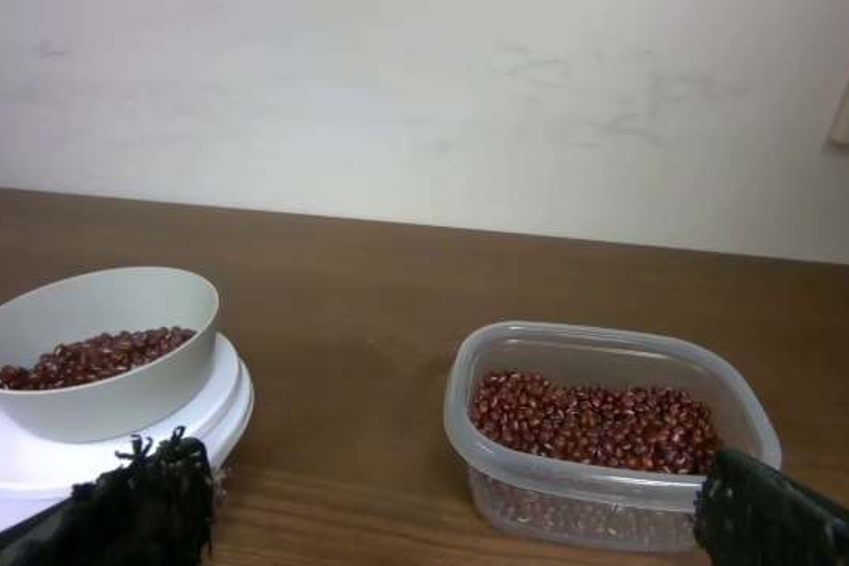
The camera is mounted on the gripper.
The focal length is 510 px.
Operator: How far would the fingers have to move in a straight line to touch the bowl at (132,299)? A rough figure will do. Tell me briefly.
Robot: Around 32 cm, I'd say.
